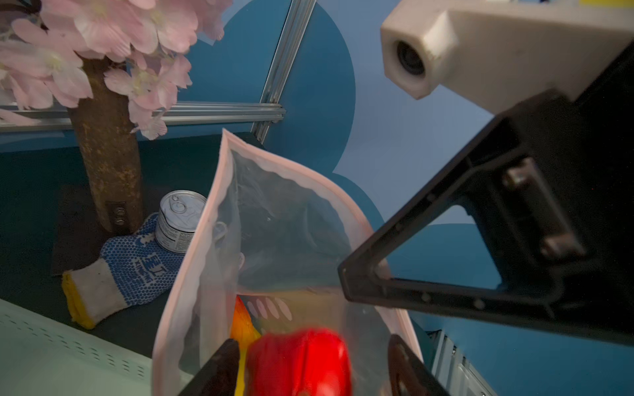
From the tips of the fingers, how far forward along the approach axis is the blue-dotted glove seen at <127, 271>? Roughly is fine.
170 mm

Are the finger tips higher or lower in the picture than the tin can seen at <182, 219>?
lower

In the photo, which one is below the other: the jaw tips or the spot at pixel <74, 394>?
the spot at pixel <74, 394>

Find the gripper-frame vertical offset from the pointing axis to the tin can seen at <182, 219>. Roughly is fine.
down by 57 mm

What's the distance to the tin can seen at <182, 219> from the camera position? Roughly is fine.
309 mm

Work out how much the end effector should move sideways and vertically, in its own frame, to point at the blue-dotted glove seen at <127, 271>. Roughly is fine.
left by 247 mm / down by 107 mm

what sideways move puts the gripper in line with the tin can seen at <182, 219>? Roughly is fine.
left by 182 mm

